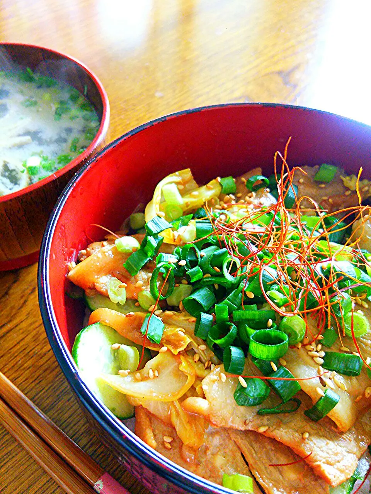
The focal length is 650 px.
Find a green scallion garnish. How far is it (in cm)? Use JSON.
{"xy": [342, 363], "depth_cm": 24.6}
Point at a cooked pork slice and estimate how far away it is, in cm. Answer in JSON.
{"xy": [190, 458], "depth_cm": 23.9}
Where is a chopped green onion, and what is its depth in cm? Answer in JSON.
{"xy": [282, 407], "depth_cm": 24.2}
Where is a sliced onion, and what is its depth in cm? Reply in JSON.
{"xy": [158, 384], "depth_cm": 24.4}
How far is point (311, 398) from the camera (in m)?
0.244
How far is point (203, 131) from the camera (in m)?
0.309
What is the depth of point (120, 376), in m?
0.246
